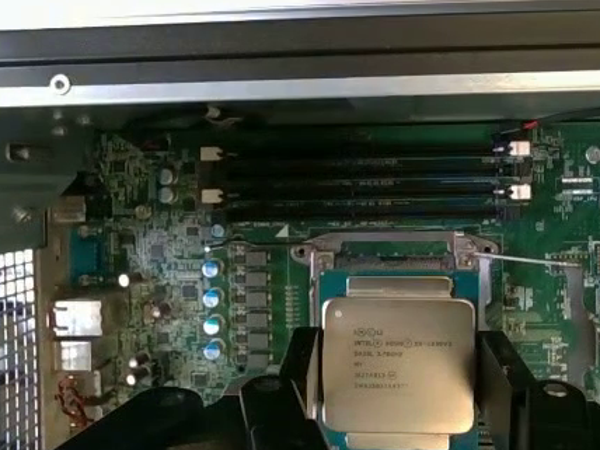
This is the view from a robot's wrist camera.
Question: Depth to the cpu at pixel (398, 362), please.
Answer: about 141 mm

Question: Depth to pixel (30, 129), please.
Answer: about 212 mm

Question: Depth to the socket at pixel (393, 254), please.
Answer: about 275 mm

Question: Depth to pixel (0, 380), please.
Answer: about 332 mm

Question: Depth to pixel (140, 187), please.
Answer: about 297 mm

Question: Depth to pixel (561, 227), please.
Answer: about 264 mm

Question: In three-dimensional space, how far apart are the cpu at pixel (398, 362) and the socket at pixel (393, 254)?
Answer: about 138 mm

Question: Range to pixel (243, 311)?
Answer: about 291 mm

